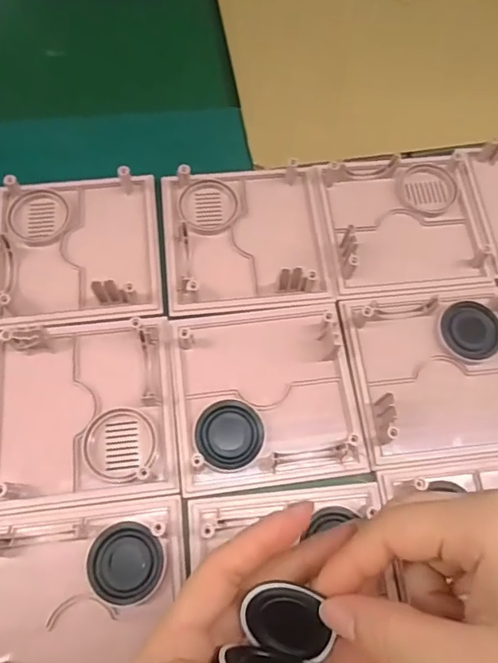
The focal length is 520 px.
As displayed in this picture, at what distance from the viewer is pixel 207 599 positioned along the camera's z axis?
0.647 ft

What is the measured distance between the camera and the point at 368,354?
32.3cm

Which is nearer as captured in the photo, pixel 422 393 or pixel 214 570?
pixel 214 570

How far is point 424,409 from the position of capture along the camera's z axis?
0.312 m

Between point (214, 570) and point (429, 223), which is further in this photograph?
point (429, 223)

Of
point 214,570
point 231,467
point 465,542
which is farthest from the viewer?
point 231,467

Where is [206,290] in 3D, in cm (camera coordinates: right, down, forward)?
(-2.8, -2.7, 33.6)

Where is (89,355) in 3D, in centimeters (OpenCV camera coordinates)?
(-9.8, 1.5, 31.8)

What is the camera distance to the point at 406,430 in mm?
307

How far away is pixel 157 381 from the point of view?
0.312 metres

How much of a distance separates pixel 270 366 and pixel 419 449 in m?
0.101

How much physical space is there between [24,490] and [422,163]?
0.339m

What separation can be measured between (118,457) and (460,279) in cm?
24.4

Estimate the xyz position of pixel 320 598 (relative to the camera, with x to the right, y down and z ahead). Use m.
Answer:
(0.027, 0.101, 0.196)

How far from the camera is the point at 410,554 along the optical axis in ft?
0.604

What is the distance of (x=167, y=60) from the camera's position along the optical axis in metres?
1.062

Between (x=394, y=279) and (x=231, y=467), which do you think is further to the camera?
(x=394, y=279)

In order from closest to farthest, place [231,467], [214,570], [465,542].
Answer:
[465,542] < [214,570] < [231,467]

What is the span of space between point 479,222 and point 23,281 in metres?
0.310

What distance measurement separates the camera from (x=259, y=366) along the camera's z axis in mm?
322

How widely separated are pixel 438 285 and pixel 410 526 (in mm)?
193

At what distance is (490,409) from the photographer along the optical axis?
0.316m
